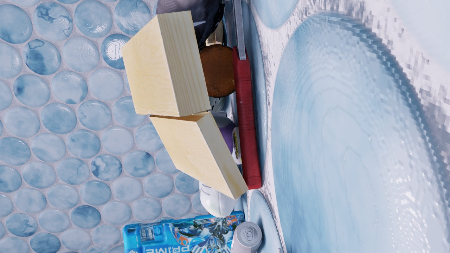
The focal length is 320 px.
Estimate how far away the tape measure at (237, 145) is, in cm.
56.1
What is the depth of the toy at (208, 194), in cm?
64.5
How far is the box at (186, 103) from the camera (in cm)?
50.7
